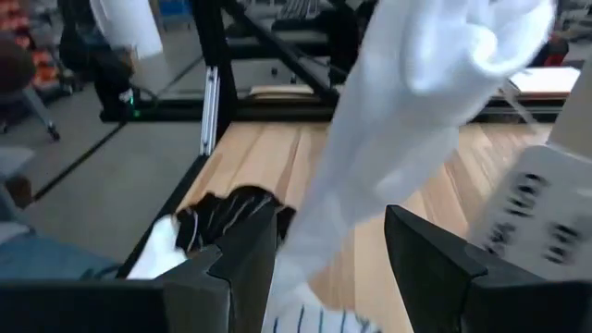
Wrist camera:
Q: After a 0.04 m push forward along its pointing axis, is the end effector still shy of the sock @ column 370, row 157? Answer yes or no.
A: No
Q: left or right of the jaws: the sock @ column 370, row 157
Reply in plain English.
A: Aligning the TCP with the sock @ column 370, row 157 requires a shift to the right.
